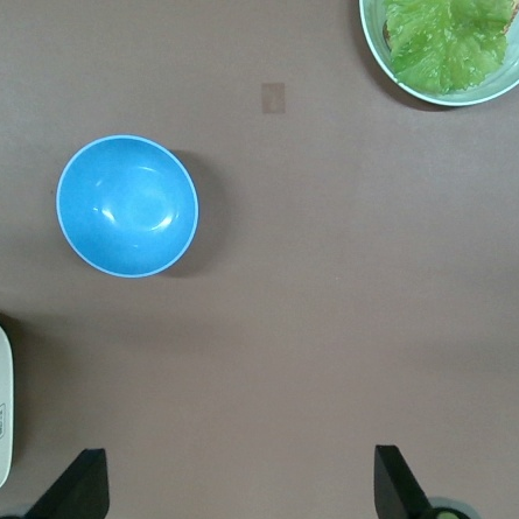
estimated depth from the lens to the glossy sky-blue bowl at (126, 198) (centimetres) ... 47.7
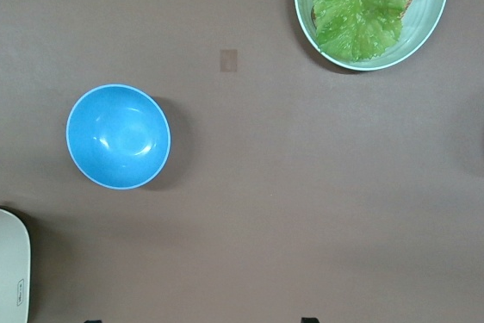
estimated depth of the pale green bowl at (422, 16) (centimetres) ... 43.5
